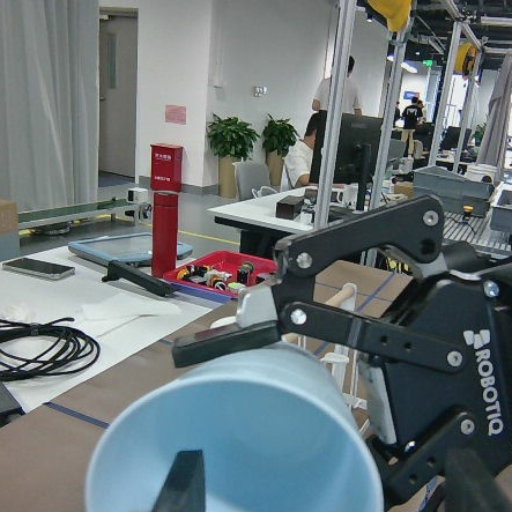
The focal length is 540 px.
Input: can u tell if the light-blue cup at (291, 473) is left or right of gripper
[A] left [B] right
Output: A
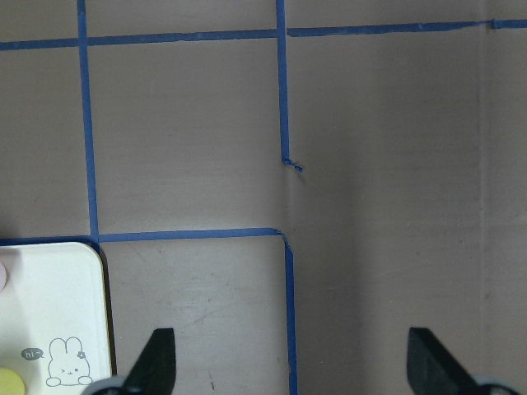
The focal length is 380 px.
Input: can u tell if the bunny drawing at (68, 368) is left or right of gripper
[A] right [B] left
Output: B
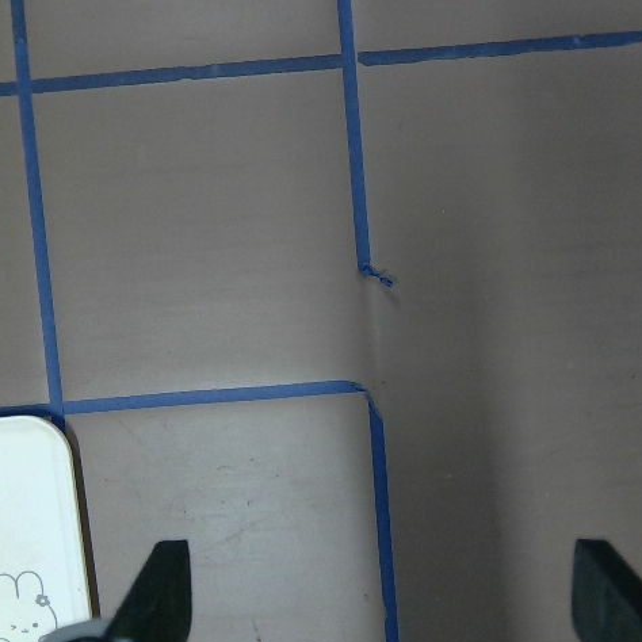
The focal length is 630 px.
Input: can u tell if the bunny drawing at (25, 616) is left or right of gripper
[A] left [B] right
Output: A
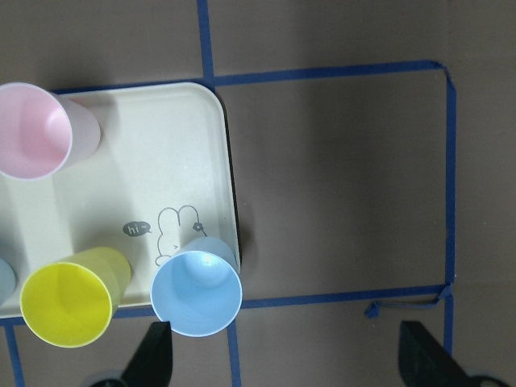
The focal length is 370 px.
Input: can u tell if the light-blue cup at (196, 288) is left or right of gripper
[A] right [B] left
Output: B
